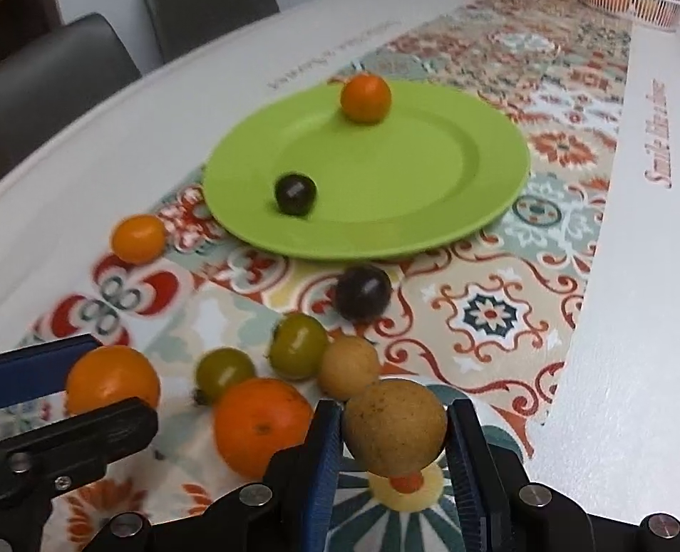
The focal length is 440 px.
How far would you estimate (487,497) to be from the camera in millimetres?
74

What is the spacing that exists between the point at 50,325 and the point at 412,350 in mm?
230

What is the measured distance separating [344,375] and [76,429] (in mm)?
106

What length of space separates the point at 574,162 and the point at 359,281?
0.207 meters

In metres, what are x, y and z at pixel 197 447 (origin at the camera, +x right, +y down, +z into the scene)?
(-0.066, 0.076, 0.181)

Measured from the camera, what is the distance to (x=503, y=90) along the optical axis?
38.3 cm

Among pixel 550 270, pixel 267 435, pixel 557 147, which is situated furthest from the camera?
pixel 557 147

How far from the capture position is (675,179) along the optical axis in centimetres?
27.1

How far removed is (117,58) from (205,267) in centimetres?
82.0

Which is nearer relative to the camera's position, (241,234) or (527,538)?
(527,538)

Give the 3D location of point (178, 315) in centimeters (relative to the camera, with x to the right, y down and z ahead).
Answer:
(-9.1, 2.1, 23.5)

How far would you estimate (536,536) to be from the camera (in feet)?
0.208

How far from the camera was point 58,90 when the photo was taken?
0.717 metres

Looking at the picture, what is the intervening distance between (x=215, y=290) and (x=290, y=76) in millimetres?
310

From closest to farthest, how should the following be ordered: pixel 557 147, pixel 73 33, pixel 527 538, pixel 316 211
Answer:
pixel 527 538 → pixel 316 211 → pixel 557 147 → pixel 73 33

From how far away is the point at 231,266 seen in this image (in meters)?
0.255

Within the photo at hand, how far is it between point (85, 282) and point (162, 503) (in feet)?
0.558

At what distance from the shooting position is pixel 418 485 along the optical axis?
15.7 cm

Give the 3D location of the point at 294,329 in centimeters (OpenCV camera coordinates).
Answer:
(-2.0, 2.3, 18.7)

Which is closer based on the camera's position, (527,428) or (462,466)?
(462,466)

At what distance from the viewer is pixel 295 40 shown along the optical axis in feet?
1.824

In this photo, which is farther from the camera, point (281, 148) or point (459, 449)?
point (281, 148)

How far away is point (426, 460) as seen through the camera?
0.345 feet
